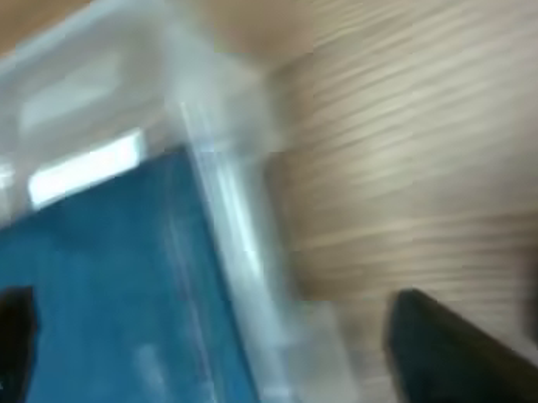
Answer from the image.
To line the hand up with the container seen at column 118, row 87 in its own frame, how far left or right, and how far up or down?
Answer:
Go 71 mm left and 56 mm down.
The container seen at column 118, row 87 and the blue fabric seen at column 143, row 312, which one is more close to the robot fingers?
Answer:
That would be the blue fabric.
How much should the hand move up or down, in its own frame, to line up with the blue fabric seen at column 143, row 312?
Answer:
Go 176 mm down.
